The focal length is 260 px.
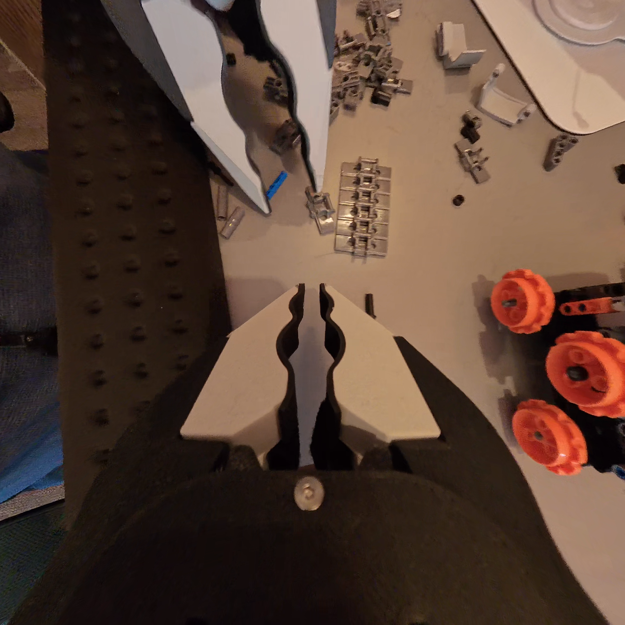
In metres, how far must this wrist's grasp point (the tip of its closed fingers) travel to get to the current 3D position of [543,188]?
0.207

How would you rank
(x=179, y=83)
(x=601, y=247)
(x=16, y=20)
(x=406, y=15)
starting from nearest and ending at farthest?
1. (x=179, y=83)
2. (x=601, y=247)
3. (x=406, y=15)
4. (x=16, y=20)

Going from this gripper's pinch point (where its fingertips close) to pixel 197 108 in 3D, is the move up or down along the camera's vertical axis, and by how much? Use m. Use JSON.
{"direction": "up", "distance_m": 0.087}

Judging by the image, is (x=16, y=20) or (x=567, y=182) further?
(x=16, y=20)

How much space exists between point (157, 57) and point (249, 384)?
14.8 cm

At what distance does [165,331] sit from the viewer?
15.6 cm

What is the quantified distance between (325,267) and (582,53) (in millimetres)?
300

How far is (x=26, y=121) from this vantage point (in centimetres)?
105.1

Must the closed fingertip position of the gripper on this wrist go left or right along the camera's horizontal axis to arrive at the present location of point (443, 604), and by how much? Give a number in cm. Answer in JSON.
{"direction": "right", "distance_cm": 1.8}

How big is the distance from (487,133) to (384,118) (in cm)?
8.6

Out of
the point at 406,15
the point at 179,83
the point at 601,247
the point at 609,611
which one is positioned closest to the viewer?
the point at 179,83

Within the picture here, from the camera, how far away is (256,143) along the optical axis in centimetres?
20.3

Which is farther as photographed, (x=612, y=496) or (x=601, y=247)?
(x=601, y=247)

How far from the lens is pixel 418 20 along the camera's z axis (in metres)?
0.230

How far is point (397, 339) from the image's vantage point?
94mm

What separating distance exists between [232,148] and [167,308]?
10.0 cm

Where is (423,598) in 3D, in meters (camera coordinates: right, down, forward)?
(0.016, 0.042, 0.038)

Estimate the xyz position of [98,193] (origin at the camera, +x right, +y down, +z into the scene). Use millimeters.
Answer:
(-137, -76, 168)

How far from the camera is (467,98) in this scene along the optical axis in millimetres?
219

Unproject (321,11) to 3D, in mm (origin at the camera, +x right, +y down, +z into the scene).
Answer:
(4, -138, 120)

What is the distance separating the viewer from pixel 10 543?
10.50 inches

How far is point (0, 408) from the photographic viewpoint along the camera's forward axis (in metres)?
0.168

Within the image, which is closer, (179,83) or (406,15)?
(179,83)

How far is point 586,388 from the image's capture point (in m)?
0.131

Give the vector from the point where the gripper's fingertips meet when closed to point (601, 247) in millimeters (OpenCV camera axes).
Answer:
(220, -35, 48)

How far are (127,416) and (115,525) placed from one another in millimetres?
121
